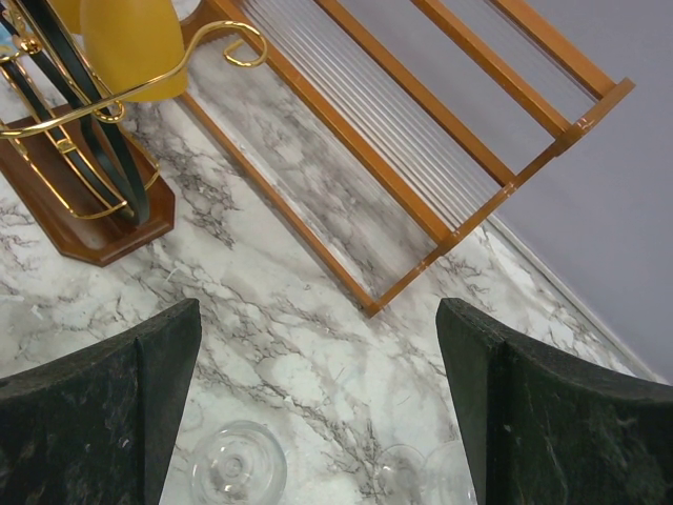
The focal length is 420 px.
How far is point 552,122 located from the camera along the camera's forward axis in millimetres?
305

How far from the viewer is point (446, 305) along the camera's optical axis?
13.9cm

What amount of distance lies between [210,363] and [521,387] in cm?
40.9

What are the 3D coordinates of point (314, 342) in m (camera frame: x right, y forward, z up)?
(-0.028, 0.486, -0.103)

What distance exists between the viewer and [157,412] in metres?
0.110

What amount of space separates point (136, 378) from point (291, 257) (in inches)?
16.75

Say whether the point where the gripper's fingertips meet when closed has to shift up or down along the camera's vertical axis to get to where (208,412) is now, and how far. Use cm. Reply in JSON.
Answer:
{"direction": "down", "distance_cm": 14.5}

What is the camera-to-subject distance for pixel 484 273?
599mm

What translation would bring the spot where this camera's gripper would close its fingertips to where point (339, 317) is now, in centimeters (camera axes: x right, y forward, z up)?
(0.8, 35.8, -5.8)

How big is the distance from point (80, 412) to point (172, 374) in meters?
0.044

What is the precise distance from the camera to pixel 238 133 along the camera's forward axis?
0.581 metres

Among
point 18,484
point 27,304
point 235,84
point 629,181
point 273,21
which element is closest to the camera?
point 18,484

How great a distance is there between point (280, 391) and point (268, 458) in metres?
0.066

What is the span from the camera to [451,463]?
18.51 inches

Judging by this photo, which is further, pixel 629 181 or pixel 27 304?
pixel 629 181

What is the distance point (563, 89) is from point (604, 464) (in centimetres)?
38.7

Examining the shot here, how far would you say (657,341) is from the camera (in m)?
0.588

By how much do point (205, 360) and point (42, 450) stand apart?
39.7cm

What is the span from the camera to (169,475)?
39.1 cm

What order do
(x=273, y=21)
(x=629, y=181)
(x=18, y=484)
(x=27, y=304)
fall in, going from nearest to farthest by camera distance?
(x=18, y=484) → (x=27, y=304) → (x=629, y=181) → (x=273, y=21)

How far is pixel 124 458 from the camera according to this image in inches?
3.65

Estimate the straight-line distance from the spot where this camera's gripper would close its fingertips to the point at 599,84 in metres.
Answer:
0.343

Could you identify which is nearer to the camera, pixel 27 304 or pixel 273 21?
pixel 27 304

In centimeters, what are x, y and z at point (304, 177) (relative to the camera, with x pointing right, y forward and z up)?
(-4.8, 58.0, 10.8)

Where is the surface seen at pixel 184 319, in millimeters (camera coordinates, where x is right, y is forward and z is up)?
(-49, 130, -20)

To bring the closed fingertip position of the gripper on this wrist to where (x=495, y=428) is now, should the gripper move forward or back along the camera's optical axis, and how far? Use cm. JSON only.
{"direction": "back", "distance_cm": 5.1}

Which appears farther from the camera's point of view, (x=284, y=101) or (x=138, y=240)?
(x=284, y=101)
